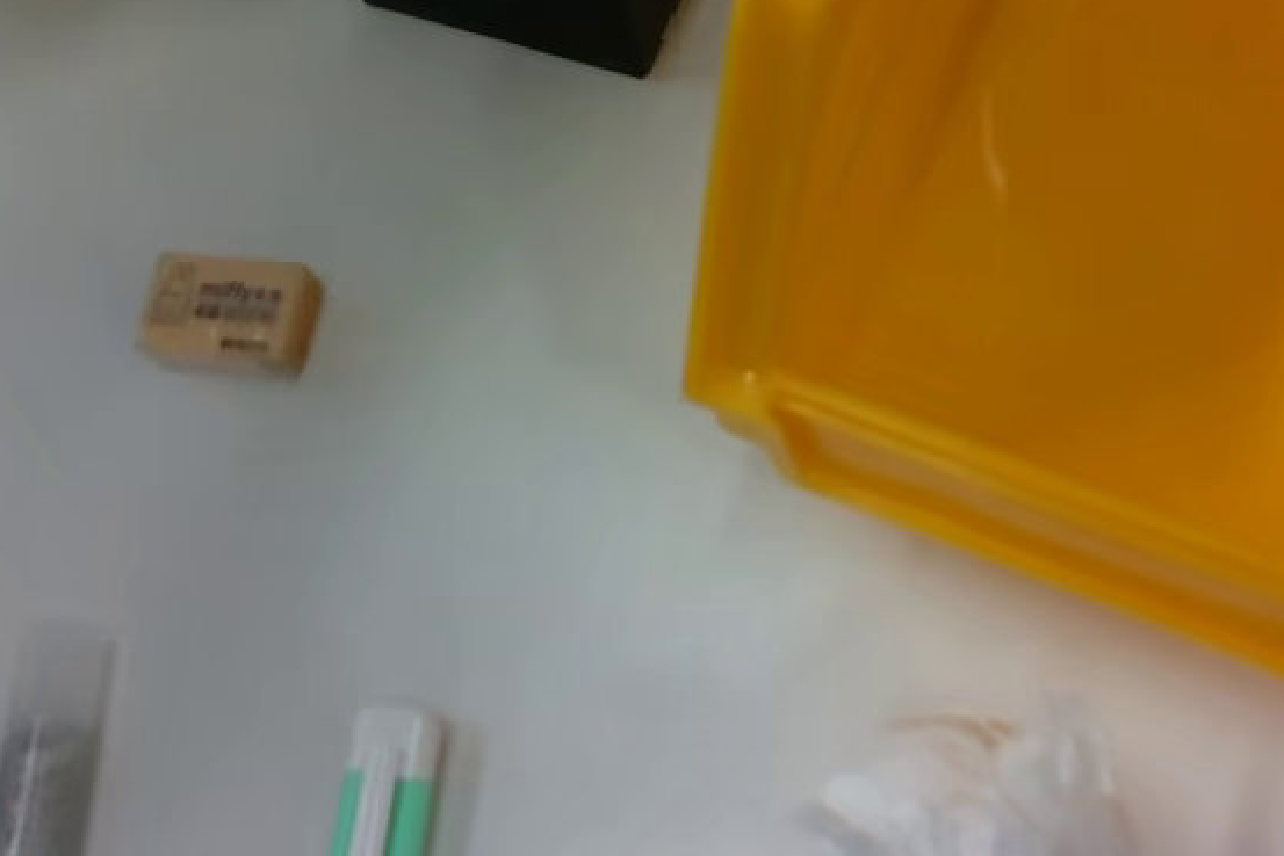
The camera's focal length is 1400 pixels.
Input: Estimate the eraser at 228,312's real width, not how big it looks in the image. I need it in cm. Return JSON.
Output: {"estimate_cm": 2.3}
Input: Which is the closer of the two, the paper ball at 976,813 or the eraser at 228,312? Return JSON.
Output: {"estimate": "paper ball"}
Input: what's the real distance the eraser at 228,312 to the paper ball at 976,813
I need it in cm. Return JSON.
Output: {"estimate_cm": 17.0}
Input: The eraser at 228,312: how long, in cm? Return JSON.
Output: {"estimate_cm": 3.3}
